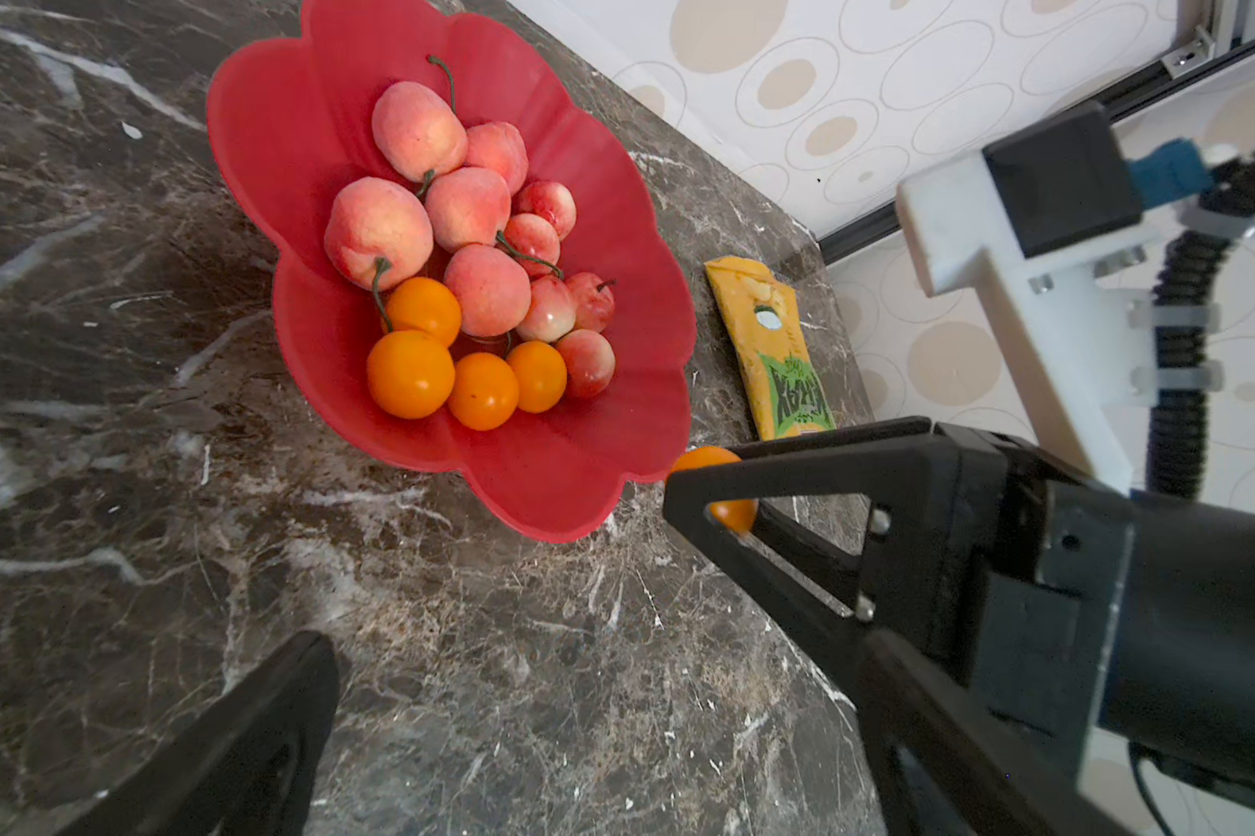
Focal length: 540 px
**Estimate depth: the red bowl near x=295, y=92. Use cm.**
About 20.1cm from the camera.

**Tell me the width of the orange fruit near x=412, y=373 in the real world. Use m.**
It's about 0.032m across.

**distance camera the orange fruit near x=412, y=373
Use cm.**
The orange fruit near x=412, y=373 sits about 20.0cm away.

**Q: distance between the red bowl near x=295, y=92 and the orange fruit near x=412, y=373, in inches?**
It comes to 4.3in.

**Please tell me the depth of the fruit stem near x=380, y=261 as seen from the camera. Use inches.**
Around 8.4in.

